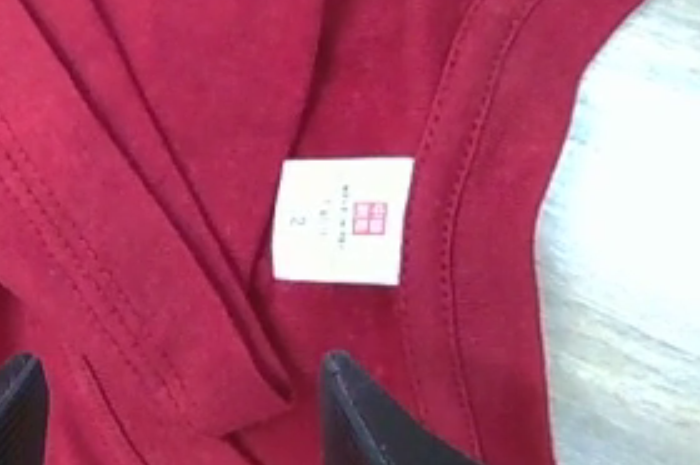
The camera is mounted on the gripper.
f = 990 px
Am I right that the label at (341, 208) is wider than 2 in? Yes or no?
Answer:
No
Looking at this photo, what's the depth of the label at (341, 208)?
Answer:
Its depth is about 19.7 cm.
